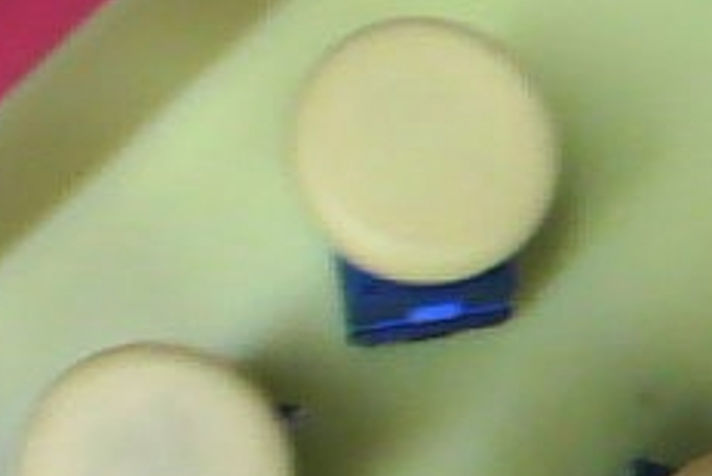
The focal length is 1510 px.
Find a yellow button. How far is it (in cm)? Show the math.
Pixel: (428, 145)
Edge pixels: (296, 150), (557, 150)
Apparent span = 557 − 296 = 261 px
Physical span ≈ 3.7 cm
Distance from the camera = focal length × physical span / apparent span = 1510 × 3.7 / 261 = 21.4 cm
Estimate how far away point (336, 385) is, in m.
0.282
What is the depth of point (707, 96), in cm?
29.0
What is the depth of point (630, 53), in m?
0.292
